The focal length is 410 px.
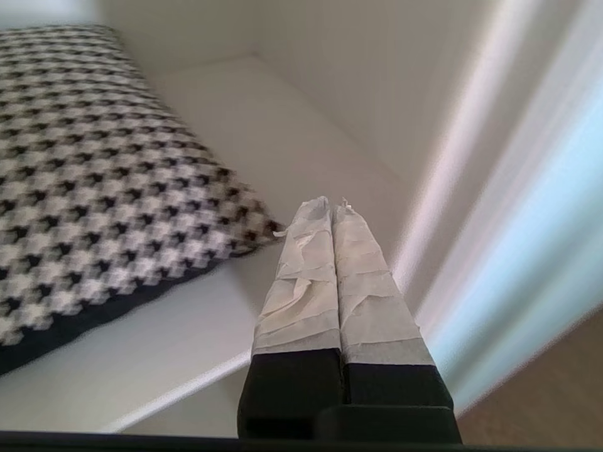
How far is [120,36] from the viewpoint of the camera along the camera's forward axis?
0.543 meters

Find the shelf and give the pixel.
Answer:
(262, 131)

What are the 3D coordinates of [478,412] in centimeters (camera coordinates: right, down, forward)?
(40.6, 42.8, 94.6)

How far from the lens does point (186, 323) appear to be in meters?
0.382

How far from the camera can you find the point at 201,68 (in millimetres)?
642

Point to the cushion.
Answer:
(43, 169)

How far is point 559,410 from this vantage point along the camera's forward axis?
974mm

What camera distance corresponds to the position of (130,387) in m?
0.336

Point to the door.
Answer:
(576,188)

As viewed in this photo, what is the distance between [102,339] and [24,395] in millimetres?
69

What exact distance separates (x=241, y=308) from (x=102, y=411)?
147 mm

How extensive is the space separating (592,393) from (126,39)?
124.5 centimetres

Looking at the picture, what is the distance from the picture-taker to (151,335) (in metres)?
0.368

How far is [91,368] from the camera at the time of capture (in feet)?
1.116

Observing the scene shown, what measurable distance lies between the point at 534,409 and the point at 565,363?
0.185 meters

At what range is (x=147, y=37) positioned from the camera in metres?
0.564

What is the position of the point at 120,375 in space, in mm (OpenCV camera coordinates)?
(-155, 128, 342)
